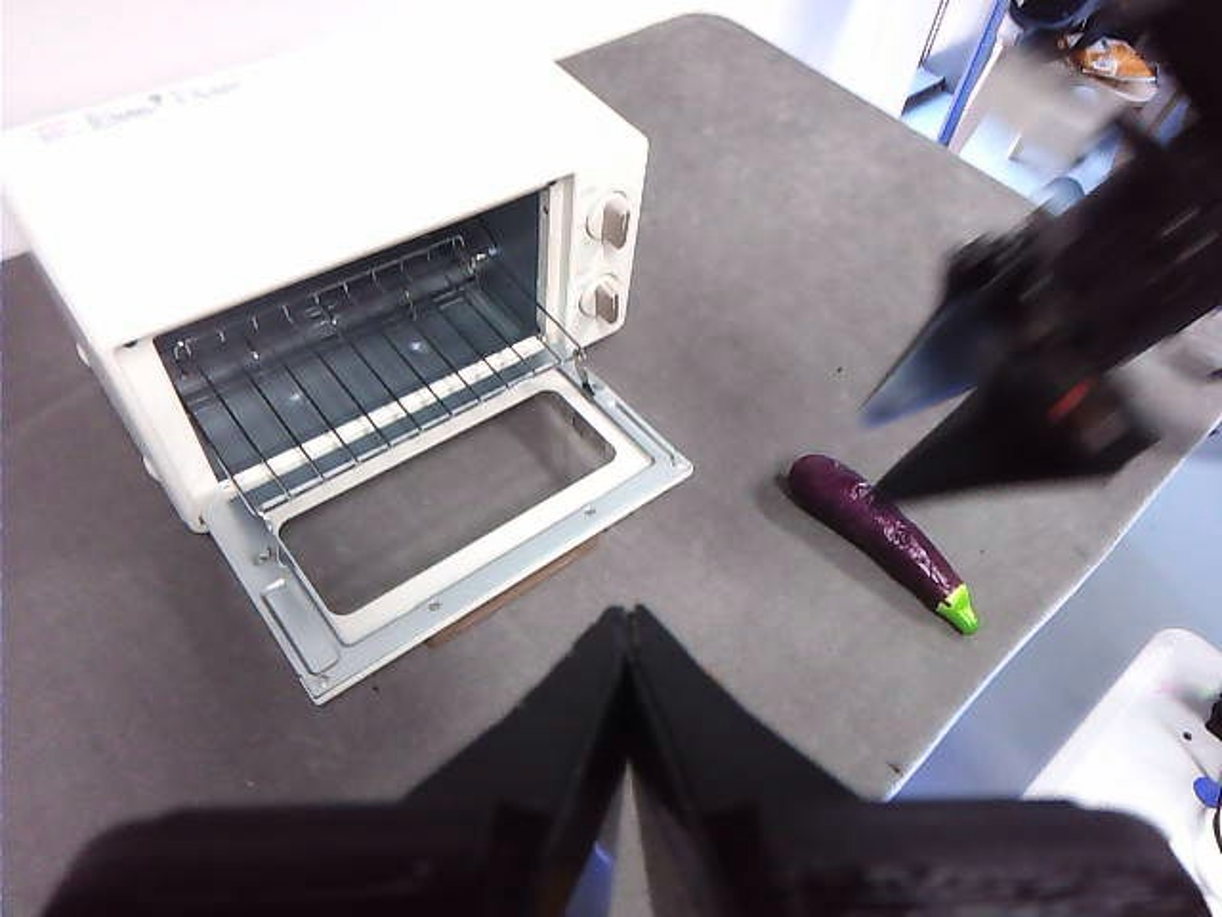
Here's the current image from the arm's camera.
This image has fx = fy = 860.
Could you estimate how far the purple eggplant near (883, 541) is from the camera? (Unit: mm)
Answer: Estimated at 629 mm.
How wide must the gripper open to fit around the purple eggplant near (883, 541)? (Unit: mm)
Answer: The purple eggplant near (883, 541): about 39 mm.
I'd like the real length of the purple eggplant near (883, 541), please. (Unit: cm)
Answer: close to 15.8 cm
